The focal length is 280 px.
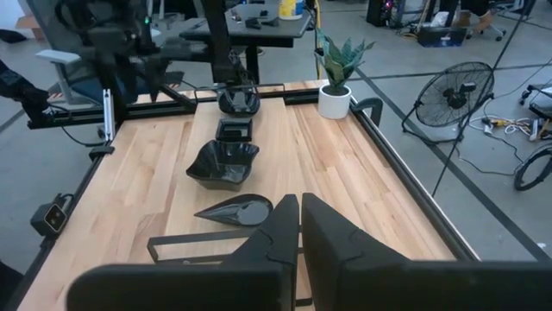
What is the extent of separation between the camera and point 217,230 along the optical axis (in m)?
0.35

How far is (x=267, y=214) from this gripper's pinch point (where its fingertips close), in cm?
25.7

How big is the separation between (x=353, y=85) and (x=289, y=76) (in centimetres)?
69.7

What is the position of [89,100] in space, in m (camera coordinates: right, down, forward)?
(-1.220, -0.377, 1.838)

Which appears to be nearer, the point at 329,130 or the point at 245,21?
the point at 329,130

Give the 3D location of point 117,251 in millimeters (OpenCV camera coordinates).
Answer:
(-285, 173, 508)

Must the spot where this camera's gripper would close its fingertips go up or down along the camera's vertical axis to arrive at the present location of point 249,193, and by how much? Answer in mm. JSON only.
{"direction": "down", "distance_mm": 31}

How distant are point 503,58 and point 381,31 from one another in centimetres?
176.4

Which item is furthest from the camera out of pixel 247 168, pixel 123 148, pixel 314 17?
pixel 314 17

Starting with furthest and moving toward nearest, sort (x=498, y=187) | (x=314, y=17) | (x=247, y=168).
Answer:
(x=498, y=187)
(x=314, y=17)
(x=247, y=168)

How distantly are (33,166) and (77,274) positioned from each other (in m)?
2.10

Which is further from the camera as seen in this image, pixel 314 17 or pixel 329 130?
pixel 314 17

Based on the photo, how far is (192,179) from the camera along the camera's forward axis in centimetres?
43.5

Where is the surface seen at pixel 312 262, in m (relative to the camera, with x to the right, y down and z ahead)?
(0.012, 0.032, 0.086)

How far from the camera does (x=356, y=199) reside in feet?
1.95

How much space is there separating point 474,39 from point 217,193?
519.0 centimetres

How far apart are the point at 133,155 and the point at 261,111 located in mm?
384

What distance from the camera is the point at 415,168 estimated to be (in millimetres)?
1931

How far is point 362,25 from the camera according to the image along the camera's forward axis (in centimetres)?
491.3

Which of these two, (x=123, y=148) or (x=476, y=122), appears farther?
(x=476, y=122)

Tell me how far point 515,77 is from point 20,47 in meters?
6.44

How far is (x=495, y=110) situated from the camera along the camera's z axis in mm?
2563

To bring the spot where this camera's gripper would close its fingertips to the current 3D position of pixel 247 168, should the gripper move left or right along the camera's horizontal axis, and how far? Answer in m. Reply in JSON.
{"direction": "left", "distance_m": 0.048}

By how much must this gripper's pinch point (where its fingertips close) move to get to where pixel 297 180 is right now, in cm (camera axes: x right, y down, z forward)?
(2.8, 1.7, 31.9)

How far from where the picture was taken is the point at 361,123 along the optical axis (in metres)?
0.82

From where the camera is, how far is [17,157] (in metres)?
2.10

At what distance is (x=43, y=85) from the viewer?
2907 mm
